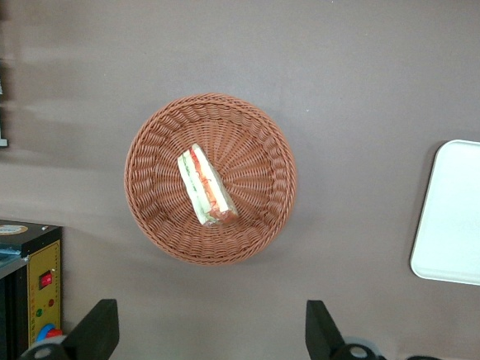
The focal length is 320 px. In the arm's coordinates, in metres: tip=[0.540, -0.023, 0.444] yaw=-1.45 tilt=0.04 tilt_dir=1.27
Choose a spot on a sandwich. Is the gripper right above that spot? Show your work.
Sandwich: pixel (213, 206)
Where the gripper would land: (238, 195)
Offset right in the picture ≈ -0.034 m
Offset up in the picture ≈ -0.001 m
Picture right, in the arm's axes = (cos(yaw), sin(yaw)) = (cos(-1.45), sin(-1.45)) = (0.121, -0.993)
Picture up, in the arm's axes = (-sin(yaw), cos(yaw)) = (0.993, 0.121)
Move = offset right · picture right + offset up · picture up = -0.034 · (0.121, -0.993) + (-0.001) · (0.993, 0.121) = (-0.005, 0.034) m
New position = tip + move = (0.540, -0.023) + (-0.005, 0.034) = (0.535, 0.011) m
Distance to move = √((-0.005)² + 0.034²) = 0.034 m
Lined up (within 0.02 m)? 0.034 ≥ 0.02, so no
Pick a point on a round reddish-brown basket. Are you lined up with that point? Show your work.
Round reddish-brown basket: pixel (244, 144)
Where the gripper would land: (238, 195)
Offset right in the picture ≈ 0.013 m
Offset up in the picture ≈ 0.092 m
Picture right, in the arm's axes = (cos(yaw), sin(yaw)) = (cos(-1.45), sin(-1.45)) = (0.121, -0.993)
Picture up, in the arm's axes = (-sin(yaw), cos(yaw)) = (0.993, 0.121)
Move = offset right · picture right + offset up · picture up = 0.013 · (0.121, -0.993) + 0.092 · (0.993, 0.121) = (0.093, -0.002) m
New position = tip + move = (0.540, -0.023) + (0.093, -0.002) = (0.633, -0.025) m
Distance to move = √(0.093² + (-0.002)²) = 0.093 m
Lined up (within 0.02 m)? 0.093 ≥ 0.02, so no
